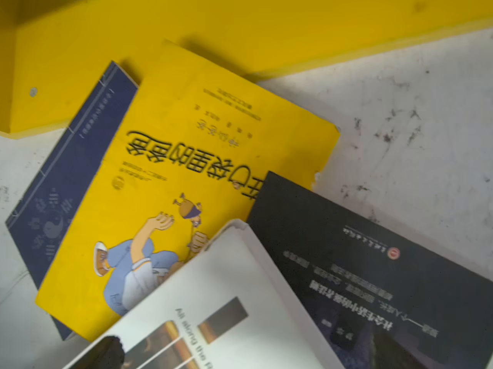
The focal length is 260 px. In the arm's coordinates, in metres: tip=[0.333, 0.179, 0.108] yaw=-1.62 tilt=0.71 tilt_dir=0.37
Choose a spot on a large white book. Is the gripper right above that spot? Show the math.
Large white book: pixel (237, 335)
Spot straight below the gripper: (260, 323)
Error right in the picture ≈ -0.013 m
Error up in the picture ≈ -0.007 m
Picture right, in the arm's axes = (cos(yaw), sin(yaw)) = (cos(-1.62), sin(-1.62)) = (-0.049, -0.999)
Picture up, in the arm's axes = (-sin(yaw), cos(yaw)) = (0.999, -0.049)
Move = error right × picture right + error up × picture up = -0.013 × (-0.049, -0.999) + (-0.007) × (0.999, -0.049) = (-0.006, 0.013) m
Goal = tip + move = (0.333, 0.179) + (-0.006, 0.013) = (0.327, 0.192) m
Distance to move = √((-0.006)² + 0.013²) = 0.014 m
Lined up (within 0.02 m)? 0.014 < 0.02, so yes
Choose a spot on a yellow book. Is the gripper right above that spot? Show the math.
Yellow book: pixel (188, 167)
Spot straight below the gripper: (260, 323)
Error right in the picture ≈ -0.061 m
Error up in the picture ≈ 0.087 m
Picture right, in the arm's axes = (cos(yaw), sin(yaw)) = (cos(-1.62), sin(-1.62)) = (-0.049, -0.999)
Picture up, in the arm's axes = (-sin(yaw), cos(yaw)) = (0.999, -0.049)
Move = error right × picture right + error up × picture up = -0.061 × (-0.049, -0.999) + 0.087 × (0.999, -0.049) = (0.090, 0.057) m
Goal = tip + move = (0.333, 0.179) + (0.090, 0.057) = (0.423, 0.236) m
Distance to move = √(0.090² + 0.057²) = 0.107 m
Lined up (within 0.02 m)? 0.107 ≥ 0.02, so no
